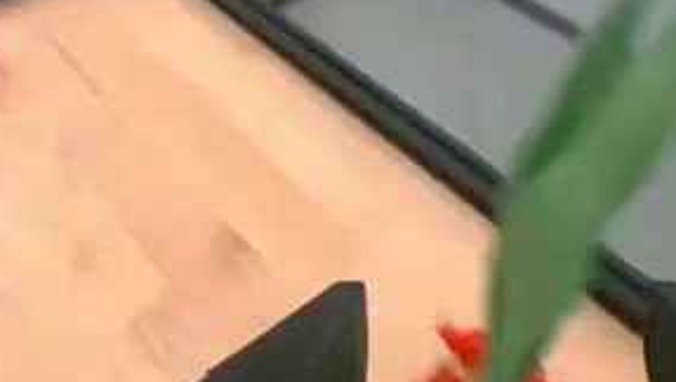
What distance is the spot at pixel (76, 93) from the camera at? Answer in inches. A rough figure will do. Approximately 22 in.
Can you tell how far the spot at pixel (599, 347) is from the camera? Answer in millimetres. Depth: 370 mm.
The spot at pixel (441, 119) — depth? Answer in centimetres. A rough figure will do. The spot at pixel (441, 119) sits about 182 cm away.
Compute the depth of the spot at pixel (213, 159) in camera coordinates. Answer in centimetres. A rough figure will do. About 50 cm.
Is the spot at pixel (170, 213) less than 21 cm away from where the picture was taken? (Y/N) N.
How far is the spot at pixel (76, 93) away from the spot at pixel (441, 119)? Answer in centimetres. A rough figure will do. 133 cm
